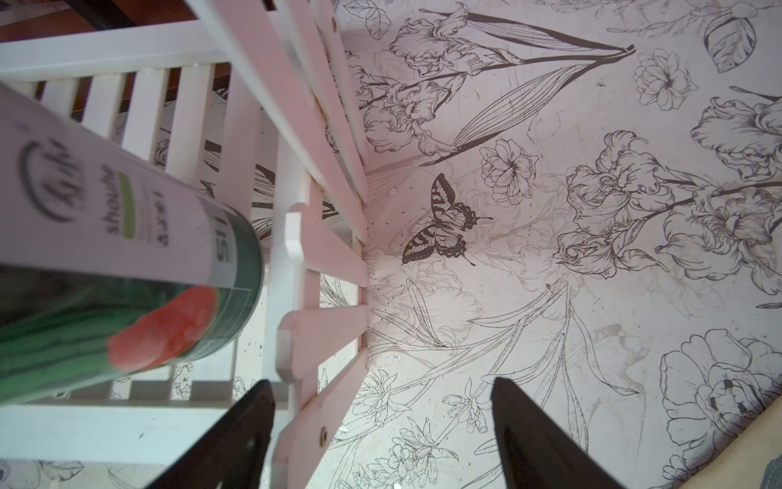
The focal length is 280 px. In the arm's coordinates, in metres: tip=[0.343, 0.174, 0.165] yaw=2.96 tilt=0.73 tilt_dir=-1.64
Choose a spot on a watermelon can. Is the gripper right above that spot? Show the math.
Watermelon can: at (127, 305)
Where the gripper would land: (402, 348)
Error right in the image ≈ -0.064 m
Error up in the image ≈ 0.027 m
Image right, in the arm's axes = (cos(yaw), sin(yaw)) = (cos(2.96), sin(2.96)) = (-0.984, 0.181)
Image up, in the arm's axes = (-sin(yaw), cos(yaw)) = (-0.181, -0.984)
Move = error right × image right + error up × image up = -0.064 × (-0.984, 0.181) + 0.027 × (-0.181, -0.984) = (0.058, -0.038) m
New position = tip + move = (0.343, 0.174) + (0.058, -0.038) = (0.401, 0.136) m
Length of the move = √(0.058² + (-0.038)²) = 0.069 m
Lined up (within 0.02 m)? 0.069 ≥ 0.02, so no
